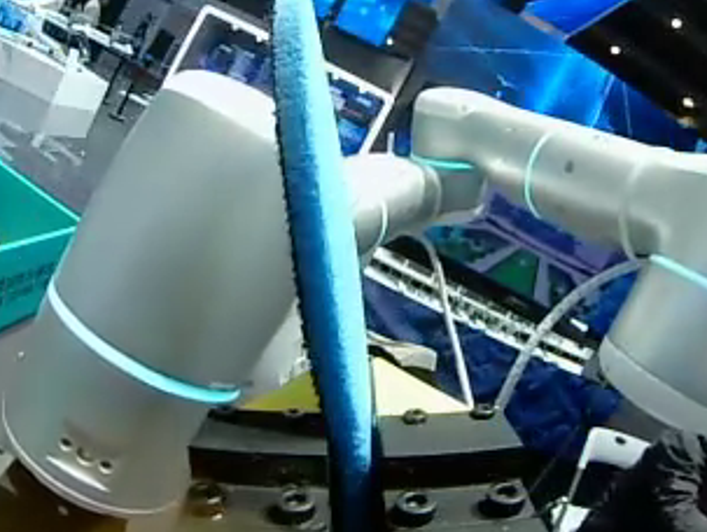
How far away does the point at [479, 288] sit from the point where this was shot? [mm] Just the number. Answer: 2389
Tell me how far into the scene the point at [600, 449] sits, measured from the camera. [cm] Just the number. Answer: 148.4
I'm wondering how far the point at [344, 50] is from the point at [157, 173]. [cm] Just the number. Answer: 666.7
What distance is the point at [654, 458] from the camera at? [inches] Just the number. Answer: 44.1
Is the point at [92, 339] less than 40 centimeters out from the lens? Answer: Yep.
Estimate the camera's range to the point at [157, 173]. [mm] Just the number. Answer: 171
